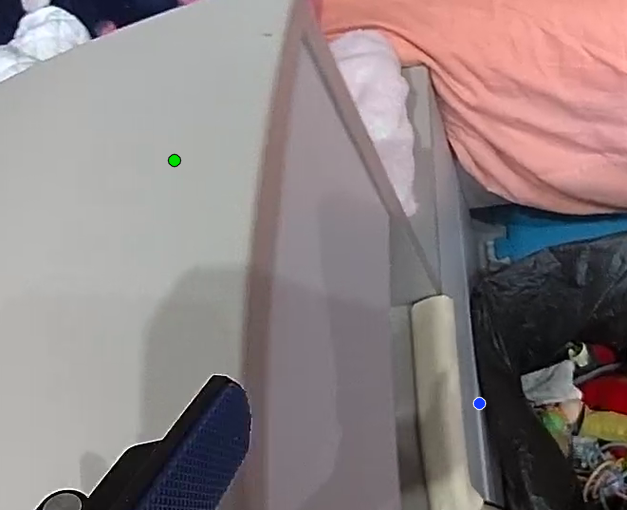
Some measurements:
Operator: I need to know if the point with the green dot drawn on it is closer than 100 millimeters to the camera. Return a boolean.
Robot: false
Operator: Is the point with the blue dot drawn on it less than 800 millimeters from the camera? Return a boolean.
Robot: true
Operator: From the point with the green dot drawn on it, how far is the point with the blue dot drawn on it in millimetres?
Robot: The straight-line distance between the point with the green dot drawn on it and the point with the blue dot drawn on it is 521 millimeters.
